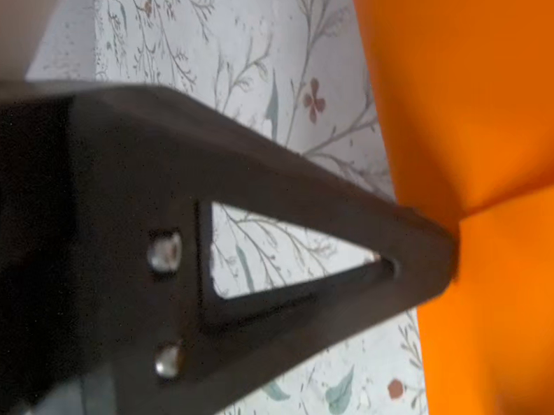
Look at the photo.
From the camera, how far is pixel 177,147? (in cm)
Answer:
9.1 centimetres
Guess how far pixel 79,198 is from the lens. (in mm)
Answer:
90 millimetres
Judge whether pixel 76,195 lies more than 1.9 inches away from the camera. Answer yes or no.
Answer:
yes
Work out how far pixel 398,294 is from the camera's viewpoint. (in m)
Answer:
0.109 metres
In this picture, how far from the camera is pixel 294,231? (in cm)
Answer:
19.3 centimetres
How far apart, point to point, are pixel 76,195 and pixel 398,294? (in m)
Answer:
0.066 metres
